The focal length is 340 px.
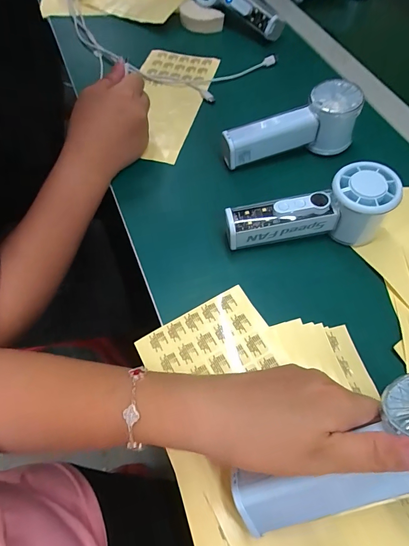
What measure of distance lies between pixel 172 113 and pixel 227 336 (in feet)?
0.993

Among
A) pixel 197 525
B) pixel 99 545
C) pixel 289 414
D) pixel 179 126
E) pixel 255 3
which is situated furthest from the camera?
pixel 255 3

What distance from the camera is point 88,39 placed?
51.1 cm

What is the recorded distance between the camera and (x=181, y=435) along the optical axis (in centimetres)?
18.9

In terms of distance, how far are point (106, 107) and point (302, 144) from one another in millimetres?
212

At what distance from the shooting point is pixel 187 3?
53.2 cm

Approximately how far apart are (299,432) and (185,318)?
0.466ft

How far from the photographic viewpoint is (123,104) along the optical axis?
1.096 ft

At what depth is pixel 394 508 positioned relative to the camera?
22.9 centimetres

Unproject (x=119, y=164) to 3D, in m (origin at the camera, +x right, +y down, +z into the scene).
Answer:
(-0.090, -0.114, 0.360)

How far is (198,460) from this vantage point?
0.788 ft

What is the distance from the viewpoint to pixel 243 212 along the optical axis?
315 mm

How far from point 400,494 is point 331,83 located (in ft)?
1.216

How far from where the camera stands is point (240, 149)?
1.188ft

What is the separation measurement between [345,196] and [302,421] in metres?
0.200

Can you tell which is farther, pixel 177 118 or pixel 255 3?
pixel 255 3

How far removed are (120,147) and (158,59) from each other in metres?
0.233

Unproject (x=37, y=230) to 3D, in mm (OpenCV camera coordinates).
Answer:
(-164, -42, 335)

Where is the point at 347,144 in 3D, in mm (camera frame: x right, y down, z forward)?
(163, -147, 390)

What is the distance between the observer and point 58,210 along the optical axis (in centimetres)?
34.1

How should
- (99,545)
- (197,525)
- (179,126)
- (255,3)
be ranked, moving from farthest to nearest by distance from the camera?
(255,3), (179,126), (99,545), (197,525)

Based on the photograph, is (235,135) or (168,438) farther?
(235,135)

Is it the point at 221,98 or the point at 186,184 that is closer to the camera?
the point at 186,184
